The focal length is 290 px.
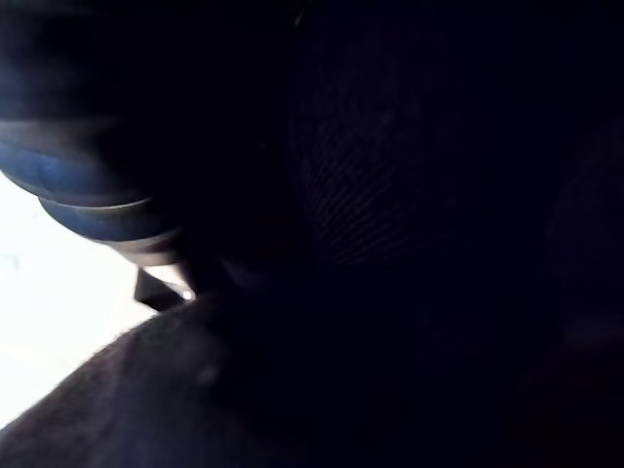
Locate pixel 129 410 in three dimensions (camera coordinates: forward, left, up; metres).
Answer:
(0.041, 0.025, -0.023)

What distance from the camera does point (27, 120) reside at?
0.040m

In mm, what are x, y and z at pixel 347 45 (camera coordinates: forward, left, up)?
(43, -6, 29)

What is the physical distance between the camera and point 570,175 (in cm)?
3.6

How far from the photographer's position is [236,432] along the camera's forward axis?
0.092 feet

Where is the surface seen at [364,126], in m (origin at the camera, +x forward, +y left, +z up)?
(0.043, -0.009, 0.017)

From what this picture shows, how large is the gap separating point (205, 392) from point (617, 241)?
0.161 ft

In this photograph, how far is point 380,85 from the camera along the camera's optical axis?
0.136 ft

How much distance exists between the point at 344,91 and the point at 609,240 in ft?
0.125

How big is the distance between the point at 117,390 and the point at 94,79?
0.130 ft

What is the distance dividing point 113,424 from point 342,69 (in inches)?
2.25

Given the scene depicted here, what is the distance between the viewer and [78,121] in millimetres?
41

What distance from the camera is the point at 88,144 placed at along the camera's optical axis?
0.044m

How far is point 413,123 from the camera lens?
40mm

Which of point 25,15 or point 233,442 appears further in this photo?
point 25,15

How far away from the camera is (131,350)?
3.8cm

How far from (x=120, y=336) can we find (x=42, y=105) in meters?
0.033

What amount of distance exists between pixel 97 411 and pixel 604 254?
0.060m

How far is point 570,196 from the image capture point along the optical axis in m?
0.036
